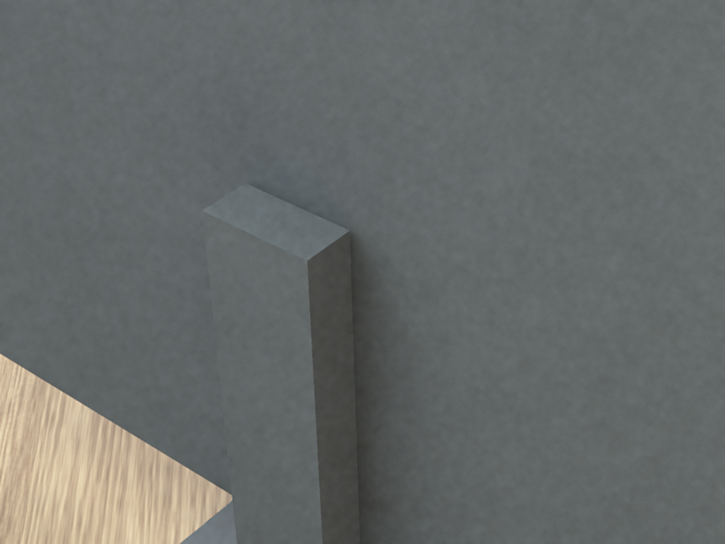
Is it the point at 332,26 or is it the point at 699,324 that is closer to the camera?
the point at 699,324

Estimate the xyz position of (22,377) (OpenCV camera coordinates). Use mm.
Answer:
(-217, 67, 927)

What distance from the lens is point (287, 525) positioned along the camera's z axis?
25.54 inches

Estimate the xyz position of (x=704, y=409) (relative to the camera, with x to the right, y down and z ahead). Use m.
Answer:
(0.114, 0.046, 0.488)

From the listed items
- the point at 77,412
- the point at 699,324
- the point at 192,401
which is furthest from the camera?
the point at 77,412

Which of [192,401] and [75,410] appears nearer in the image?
[192,401]

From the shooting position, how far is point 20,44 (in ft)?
2.133

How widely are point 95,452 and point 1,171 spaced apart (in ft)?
0.724

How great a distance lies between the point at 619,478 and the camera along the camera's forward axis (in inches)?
20.92

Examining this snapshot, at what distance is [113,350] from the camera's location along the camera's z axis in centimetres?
73.0

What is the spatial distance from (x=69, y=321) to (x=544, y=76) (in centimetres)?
36.0

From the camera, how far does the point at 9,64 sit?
664 millimetres

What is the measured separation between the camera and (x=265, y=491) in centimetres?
64.7

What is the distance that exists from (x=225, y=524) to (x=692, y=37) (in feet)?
1.545

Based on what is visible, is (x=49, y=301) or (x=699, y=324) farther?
(x=49, y=301)

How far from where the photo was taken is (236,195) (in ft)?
1.910

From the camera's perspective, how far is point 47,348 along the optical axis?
775 mm

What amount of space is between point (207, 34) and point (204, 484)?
0.358 m

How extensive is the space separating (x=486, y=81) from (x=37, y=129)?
274 millimetres

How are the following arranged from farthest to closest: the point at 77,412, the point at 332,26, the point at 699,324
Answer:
the point at 77,412
the point at 332,26
the point at 699,324

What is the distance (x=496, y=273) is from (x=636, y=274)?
0.060 m

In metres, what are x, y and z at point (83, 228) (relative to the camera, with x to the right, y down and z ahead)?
(-0.133, -0.021, 0.692)

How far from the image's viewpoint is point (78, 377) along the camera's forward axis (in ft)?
2.519
